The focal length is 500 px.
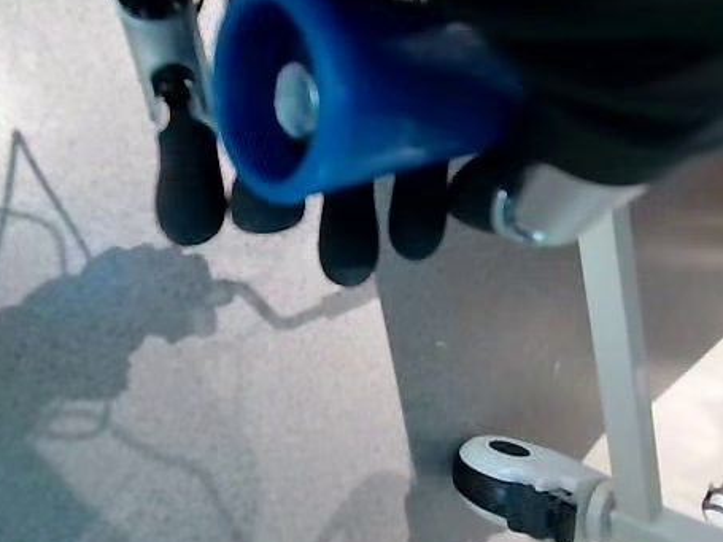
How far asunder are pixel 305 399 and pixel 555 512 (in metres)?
0.25

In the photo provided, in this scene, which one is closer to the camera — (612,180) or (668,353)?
(612,180)

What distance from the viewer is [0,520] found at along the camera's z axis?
329 millimetres

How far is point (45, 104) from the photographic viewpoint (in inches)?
13.53

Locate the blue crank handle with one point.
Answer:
(345,92)

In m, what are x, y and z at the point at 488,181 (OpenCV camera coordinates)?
(0.025, -0.018, 0.101)

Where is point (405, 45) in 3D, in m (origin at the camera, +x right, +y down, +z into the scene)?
(0.006, -0.032, 0.073)

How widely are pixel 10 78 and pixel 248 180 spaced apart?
341 mm

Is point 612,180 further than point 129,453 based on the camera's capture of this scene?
No

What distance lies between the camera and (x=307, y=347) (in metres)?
0.47

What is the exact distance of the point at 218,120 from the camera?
0.09 m

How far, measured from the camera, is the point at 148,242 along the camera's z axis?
0.39m

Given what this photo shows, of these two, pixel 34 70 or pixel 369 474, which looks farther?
pixel 369 474

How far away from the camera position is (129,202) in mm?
378

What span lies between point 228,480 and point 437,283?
301mm

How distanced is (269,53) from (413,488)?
0.55 meters

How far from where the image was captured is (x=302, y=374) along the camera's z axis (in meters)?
0.47

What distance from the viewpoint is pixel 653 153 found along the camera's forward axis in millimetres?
74
